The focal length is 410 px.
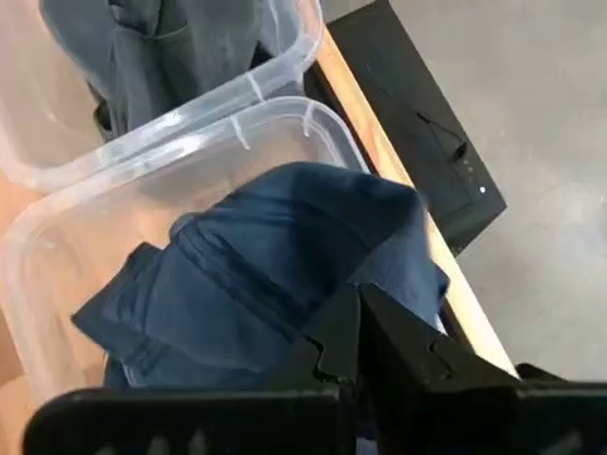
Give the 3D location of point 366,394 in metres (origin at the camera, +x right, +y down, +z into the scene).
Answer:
(0.014, 0.037, 0.090)

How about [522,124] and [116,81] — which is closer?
[116,81]

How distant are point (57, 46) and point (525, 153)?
3.888 ft

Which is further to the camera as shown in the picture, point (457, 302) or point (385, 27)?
point (385, 27)

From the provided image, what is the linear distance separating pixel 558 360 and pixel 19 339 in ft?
3.997

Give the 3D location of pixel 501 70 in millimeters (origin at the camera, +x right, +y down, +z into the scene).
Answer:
(609, -484, 1223)

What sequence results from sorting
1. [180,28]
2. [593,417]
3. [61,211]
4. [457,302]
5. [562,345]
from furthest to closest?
1. [562,345]
2. [457,302]
3. [180,28]
4. [61,211]
5. [593,417]

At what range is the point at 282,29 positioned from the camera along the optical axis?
0.219 metres

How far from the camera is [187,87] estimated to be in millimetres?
294

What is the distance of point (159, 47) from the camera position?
11.70 inches

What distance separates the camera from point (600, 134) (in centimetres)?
116.7

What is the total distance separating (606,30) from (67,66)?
1.499 m

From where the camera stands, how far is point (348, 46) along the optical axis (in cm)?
74.4

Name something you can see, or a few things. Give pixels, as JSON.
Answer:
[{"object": "blue hat", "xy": [278, 266]}]

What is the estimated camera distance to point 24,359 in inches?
13.87

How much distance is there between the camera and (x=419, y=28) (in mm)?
1267

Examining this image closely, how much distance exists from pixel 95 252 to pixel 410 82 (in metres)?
0.590

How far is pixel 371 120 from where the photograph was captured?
36.3 centimetres
